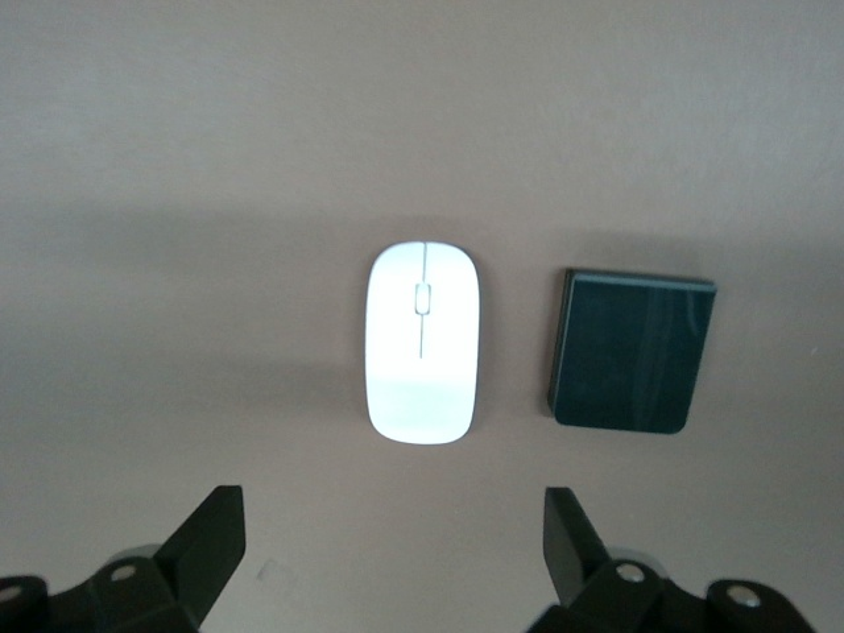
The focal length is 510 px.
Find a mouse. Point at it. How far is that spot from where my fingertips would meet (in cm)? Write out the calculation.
Where the fingertips would meet: pixel (394, 515), depth ~ 16.4 cm
Mouse: pixel (423, 290), depth ~ 25.0 cm
Ahead = object depth - fingertip depth = 25.0 - 16.4 = 8.6 cm
Right of the fingertips ~ 0.9 cm
Down from the fingertips ~ -7.8 cm
Straight-line distance = sqrt(ahead**2 + right**2 + down**2) = sqrt(8.6**2 + 0.9**2 + (-7.8)**2) = 11.6 cm
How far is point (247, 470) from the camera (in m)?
0.31
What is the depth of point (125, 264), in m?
0.28
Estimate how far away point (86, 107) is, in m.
0.26
